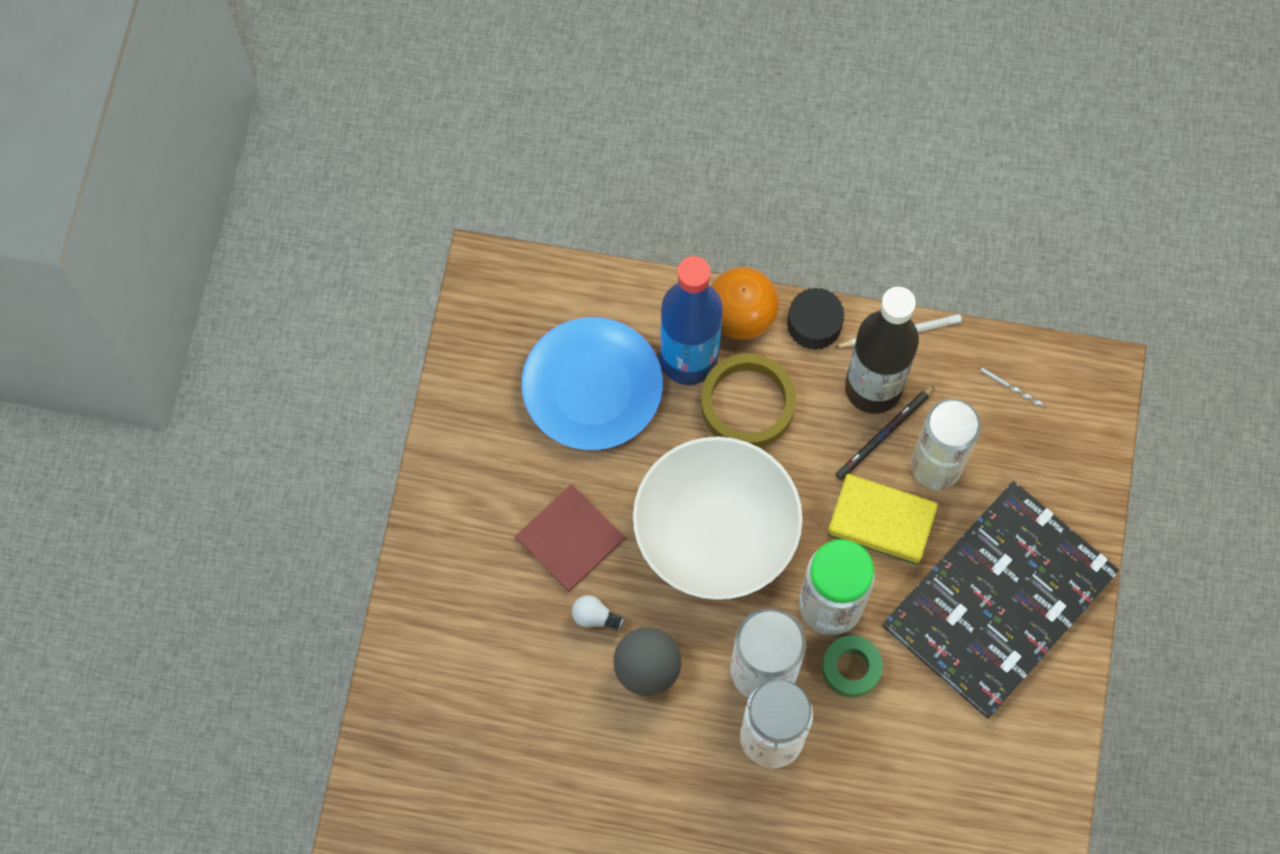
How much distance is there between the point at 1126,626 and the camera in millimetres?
3044

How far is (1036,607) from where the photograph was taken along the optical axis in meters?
2.16

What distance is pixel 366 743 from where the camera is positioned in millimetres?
2130

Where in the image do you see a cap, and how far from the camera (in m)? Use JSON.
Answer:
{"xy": [815, 318], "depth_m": 2.240}

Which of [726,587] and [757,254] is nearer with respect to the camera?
[726,587]

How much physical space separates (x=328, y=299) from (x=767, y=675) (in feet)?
4.50

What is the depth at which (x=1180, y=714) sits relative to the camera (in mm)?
3004

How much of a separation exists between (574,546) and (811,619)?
24.9 centimetres

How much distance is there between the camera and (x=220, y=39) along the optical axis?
10.041 feet

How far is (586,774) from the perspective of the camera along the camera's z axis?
2.12 m

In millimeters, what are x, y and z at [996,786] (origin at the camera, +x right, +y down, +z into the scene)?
(345, 348, 2116)

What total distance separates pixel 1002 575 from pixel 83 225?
46.63 inches

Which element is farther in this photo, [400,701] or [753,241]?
[753,241]

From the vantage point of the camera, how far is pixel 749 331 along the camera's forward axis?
2220 mm

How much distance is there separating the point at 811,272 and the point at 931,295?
179mm

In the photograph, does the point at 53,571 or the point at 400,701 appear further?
the point at 53,571

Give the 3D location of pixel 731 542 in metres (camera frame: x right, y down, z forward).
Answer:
(0.092, 0.116, 2.191)

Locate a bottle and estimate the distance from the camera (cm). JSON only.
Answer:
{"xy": [690, 324], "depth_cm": 210.4}

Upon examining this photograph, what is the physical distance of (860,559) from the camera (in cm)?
204.8
